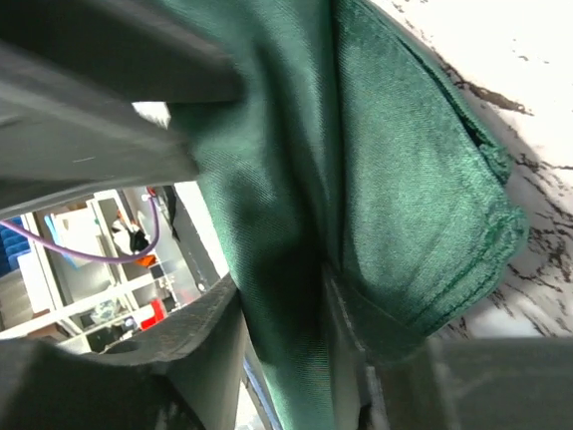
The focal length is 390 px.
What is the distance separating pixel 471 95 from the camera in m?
0.074

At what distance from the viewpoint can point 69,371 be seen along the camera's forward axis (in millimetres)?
43

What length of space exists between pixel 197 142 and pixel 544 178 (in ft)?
0.271

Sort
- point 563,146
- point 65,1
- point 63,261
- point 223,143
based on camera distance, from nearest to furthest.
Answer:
point 563,146, point 65,1, point 223,143, point 63,261

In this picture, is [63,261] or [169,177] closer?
[169,177]

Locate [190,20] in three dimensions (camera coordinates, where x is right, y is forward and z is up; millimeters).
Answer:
(-24, 99, 49)

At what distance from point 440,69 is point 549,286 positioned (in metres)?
0.048

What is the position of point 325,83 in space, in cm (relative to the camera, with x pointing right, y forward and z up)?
(1.0, 9.6, 3.2)

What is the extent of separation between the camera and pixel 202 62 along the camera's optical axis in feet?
0.298

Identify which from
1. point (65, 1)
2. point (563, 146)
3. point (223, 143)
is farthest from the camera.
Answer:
point (223, 143)

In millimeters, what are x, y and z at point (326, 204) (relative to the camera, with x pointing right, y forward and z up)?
(11, 112, 3)

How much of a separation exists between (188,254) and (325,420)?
35.1 centimetres

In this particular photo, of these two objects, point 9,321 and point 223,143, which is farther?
point 9,321

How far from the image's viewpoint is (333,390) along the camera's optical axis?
12.8 centimetres

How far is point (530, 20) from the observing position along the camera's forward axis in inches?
2.39

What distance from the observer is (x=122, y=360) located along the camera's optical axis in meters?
0.061

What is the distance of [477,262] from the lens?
0.270ft

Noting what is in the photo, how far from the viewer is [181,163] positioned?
0.082 metres

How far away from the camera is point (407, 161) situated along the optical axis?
0.089 metres

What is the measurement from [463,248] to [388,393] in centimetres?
4.6

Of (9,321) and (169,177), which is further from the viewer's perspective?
(9,321)

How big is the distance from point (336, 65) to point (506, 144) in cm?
4.6

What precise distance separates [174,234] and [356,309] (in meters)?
0.431
